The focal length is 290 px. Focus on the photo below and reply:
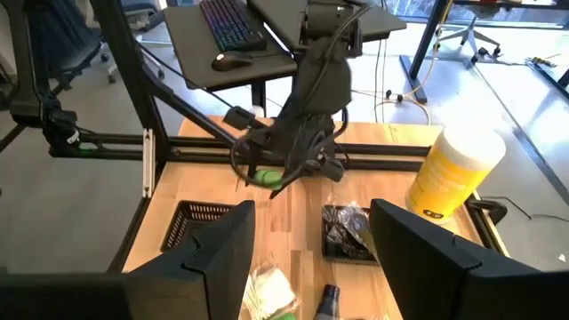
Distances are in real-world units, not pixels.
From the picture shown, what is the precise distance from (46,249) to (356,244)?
1624mm

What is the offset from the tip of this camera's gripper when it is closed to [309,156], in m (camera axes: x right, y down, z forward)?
(0.014, -0.024, 0.257)

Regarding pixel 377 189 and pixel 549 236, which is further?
pixel 549 236

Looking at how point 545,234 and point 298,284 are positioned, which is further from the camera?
point 545,234

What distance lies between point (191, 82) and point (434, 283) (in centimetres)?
88.1

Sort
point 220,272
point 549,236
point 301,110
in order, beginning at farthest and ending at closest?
1. point 549,236
2. point 301,110
3. point 220,272

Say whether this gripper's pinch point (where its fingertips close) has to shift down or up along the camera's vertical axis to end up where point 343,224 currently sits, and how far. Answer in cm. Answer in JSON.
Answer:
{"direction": "down", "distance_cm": 10.0}

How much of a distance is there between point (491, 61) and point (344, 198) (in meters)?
3.208

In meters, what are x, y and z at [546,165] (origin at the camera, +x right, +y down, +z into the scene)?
(1.771, 0.038, 1.972)

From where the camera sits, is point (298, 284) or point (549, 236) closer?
point (298, 284)

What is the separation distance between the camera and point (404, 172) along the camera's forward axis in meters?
0.729

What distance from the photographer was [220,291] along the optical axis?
0.222 ft

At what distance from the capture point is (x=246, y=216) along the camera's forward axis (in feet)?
0.290

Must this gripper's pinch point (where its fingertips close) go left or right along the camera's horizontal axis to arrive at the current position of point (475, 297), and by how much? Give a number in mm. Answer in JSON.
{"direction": "right", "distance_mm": 25}

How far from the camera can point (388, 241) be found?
0.090 metres

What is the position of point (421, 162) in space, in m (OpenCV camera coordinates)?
(0.339, 0.005, 0.740)

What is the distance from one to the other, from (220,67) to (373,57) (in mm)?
2383

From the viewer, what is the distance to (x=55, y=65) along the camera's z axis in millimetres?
2420

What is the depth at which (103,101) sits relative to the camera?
7.399ft

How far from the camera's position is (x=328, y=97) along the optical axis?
0.325 meters

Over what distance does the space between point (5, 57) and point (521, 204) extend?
3.879m

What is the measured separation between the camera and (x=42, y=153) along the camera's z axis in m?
1.849

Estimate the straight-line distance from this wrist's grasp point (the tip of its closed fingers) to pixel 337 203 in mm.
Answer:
564

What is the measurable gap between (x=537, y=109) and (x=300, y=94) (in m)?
2.967

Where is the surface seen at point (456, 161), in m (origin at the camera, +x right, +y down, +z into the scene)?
(0.291, 0.002, 0.501)

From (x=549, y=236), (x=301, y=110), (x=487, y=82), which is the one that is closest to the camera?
(x=301, y=110)

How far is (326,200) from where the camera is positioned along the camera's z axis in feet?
2.174
